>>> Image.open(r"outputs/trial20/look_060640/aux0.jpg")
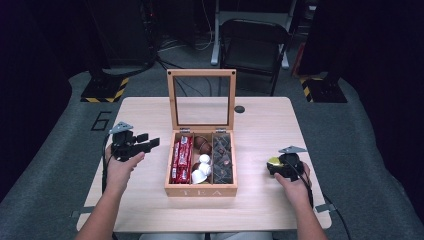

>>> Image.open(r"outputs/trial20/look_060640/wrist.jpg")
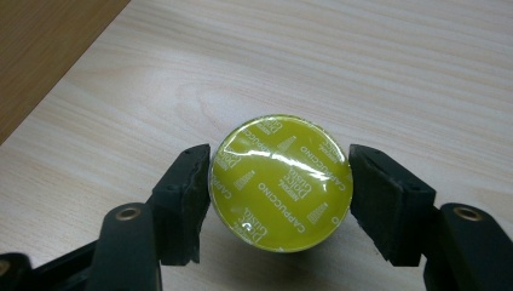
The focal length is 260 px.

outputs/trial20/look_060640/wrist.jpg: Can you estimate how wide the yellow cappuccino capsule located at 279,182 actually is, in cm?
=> 4 centimetres.
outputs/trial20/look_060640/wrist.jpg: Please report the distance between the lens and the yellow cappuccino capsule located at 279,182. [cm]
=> 8 centimetres.
